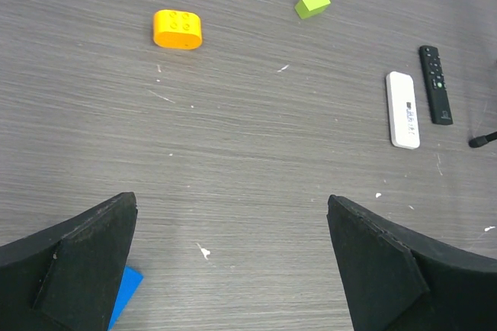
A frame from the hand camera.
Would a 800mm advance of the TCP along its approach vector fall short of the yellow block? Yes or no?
No.
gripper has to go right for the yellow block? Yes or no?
No.
